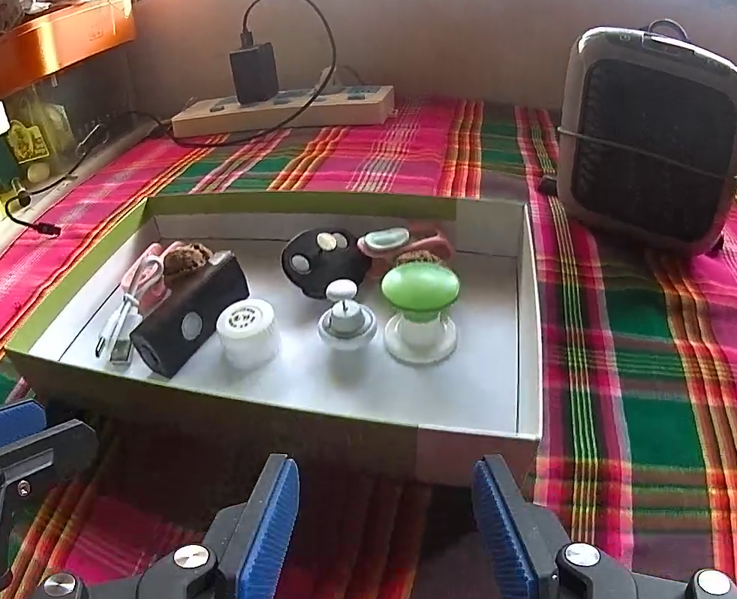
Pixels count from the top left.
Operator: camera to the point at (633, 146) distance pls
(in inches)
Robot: ~9.0 inches
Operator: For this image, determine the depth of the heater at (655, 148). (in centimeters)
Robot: ~22.0 centimeters
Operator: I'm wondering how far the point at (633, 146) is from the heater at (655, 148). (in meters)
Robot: ~0.014 meters
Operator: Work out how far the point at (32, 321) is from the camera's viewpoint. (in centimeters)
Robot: ~19.7 centimeters
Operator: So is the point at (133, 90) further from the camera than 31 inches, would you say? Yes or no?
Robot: no
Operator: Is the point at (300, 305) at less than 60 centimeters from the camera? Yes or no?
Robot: yes
